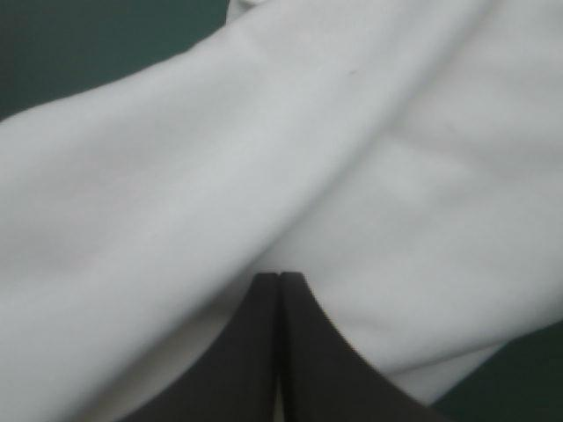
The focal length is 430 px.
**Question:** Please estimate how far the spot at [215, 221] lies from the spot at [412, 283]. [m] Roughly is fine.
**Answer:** 0.07m

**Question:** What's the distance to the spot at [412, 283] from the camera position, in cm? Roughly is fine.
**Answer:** 14cm

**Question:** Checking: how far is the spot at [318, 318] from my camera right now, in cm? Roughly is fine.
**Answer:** 9cm

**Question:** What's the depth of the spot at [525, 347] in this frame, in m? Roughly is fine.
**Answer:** 0.16m

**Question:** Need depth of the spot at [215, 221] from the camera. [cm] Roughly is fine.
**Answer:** 13cm

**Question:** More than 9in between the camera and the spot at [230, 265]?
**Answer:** no

